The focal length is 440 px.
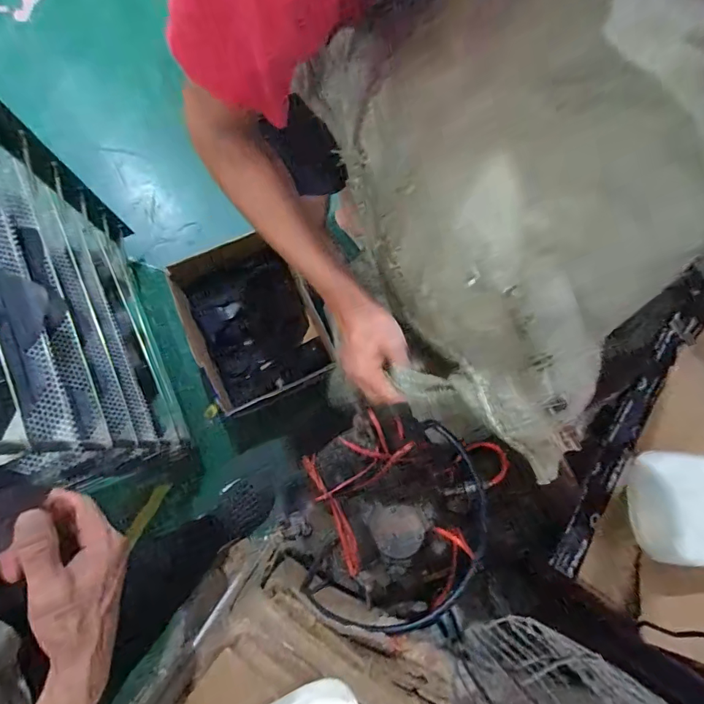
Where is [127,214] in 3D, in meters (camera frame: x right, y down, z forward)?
(-0.766, -0.469, 1.484)

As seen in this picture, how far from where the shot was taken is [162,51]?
157.6 cm

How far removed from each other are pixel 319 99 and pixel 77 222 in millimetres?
739

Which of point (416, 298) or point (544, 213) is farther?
point (416, 298)

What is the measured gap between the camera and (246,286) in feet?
4.275

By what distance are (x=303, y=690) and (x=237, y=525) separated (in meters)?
0.772

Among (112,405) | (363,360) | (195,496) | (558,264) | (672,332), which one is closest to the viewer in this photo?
(558,264)

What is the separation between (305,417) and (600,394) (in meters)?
0.792

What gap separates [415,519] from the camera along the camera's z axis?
0.666 m

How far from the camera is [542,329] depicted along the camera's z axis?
0.407 m

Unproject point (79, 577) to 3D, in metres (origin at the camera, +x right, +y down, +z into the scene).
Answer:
(-0.211, 0.175, 0.338)

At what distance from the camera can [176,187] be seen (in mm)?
1500

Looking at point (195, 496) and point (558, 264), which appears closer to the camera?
point (558, 264)

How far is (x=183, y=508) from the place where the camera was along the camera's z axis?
122.3 centimetres

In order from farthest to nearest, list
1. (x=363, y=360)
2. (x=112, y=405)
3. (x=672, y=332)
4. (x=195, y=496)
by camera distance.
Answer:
(x=195, y=496), (x=112, y=405), (x=672, y=332), (x=363, y=360)

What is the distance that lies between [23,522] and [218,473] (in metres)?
0.996

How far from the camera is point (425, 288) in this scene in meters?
0.493

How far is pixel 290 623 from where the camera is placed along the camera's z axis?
1.840ft

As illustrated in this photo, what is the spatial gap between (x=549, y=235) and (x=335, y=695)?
527 millimetres

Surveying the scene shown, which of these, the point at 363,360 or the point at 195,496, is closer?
the point at 363,360

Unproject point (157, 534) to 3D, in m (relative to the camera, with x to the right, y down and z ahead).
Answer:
(-0.529, 0.495, 1.183)

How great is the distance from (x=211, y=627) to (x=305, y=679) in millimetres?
142

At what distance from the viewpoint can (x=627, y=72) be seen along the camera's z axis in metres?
0.409
